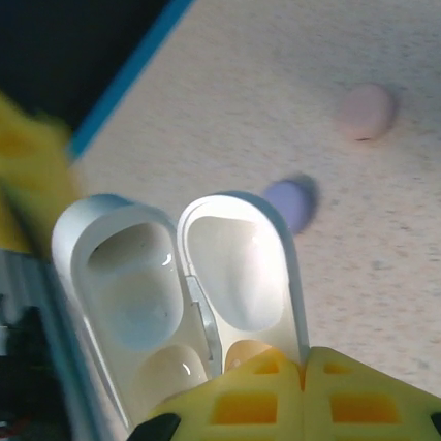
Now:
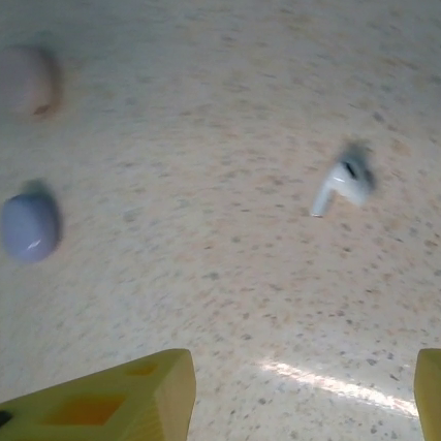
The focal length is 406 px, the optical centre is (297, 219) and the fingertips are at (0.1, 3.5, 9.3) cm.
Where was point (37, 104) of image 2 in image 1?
[365, 136]
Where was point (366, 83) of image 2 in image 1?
out of view
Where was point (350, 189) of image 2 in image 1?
out of view
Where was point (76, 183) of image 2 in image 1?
[346, 206]
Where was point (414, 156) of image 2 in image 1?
out of view
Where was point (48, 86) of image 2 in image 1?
[383, 129]
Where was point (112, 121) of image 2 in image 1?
[415, 188]
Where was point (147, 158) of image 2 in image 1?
[427, 237]
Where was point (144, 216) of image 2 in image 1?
[391, 274]
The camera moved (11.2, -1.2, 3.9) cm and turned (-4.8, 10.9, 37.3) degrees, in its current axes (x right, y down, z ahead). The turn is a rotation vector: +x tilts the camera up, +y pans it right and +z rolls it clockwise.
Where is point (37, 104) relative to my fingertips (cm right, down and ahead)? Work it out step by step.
Match in image 1: (365, 136)
Lens distortion: small
With the camera's turn undone = (365, 136) rotated by (4.8, -10.9, -37.3) degrees = (217, 102)
Disparity in x = 217 - 37 = 180 px
Pixels from centre = 217 - 297 = -80 px
Depth = (focal length × move right - pixels from centre × move ahead) / disparity = (406 × 11.2 - (-80) × 3.9) / 180 = (4547.2 - (-312)) / 180 = 4859.2 / 180 = 27.0 cm
Right of the camera ≈ -17.5 cm
Down from the camera ≈ -7.7 cm
From the fingertips = (right, down, depth) - fingertips = (-17.5, -7.7, 27.0) - (0.1, 3.5, 9.3) = (-17.6, -11.2, 17.7) cm
Between the fingers? no
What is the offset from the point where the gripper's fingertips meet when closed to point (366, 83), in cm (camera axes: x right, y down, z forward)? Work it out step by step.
Match in image 1: out of view, so can't triangulate
Depth ≈ 18.1 cm
Right of the camera = (x - centre x) × depth / focal length = (366 - 297) × 18.1 / 406 = 3.1 cm
Down from the camera = (y - centre y) × depth / focal length = (83 - 219) × 18.1 / 406 = -6.1 cm
From the fingertips = (right, down, depth) - fingertips = (3.1, -6.1, 18.1) - (0.1, 3.5, 9.3) = (3.0, -9.6, 8.8) cm
Between the fingers? no
